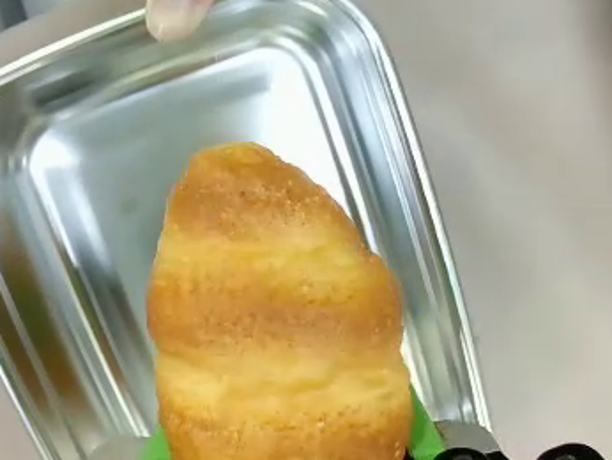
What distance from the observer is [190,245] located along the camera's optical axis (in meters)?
0.11

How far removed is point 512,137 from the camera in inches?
8.62

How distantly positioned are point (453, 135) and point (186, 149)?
9.1cm

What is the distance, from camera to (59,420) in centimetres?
18.4

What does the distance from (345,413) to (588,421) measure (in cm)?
19.5

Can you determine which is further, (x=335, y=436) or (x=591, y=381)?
(x=591, y=381)

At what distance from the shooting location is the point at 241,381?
101 millimetres

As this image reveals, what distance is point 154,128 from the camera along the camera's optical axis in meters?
0.20

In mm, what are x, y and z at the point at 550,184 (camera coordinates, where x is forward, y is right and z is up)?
(224, 90, 16)

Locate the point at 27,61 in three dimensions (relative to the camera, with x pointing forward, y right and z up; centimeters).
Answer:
(14.6, -6.9, 4.2)

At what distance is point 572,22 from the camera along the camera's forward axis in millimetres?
212

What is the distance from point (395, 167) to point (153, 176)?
0.268 ft

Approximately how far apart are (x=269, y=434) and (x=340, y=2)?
0.10m

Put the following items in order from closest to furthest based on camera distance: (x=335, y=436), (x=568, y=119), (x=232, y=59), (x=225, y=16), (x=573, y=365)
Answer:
(x=335, y=436)
(x=225, y=16)
(x=232, y=59)
(x=568, y=119)
(x=573, y=365)

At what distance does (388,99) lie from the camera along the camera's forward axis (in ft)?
0.52

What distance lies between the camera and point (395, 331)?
113mm

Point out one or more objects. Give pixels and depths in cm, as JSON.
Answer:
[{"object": "small shallow rectangular stainless-steel tray", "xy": [53, 167], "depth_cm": 20.3}]

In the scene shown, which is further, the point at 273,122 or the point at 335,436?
the point at 273,122
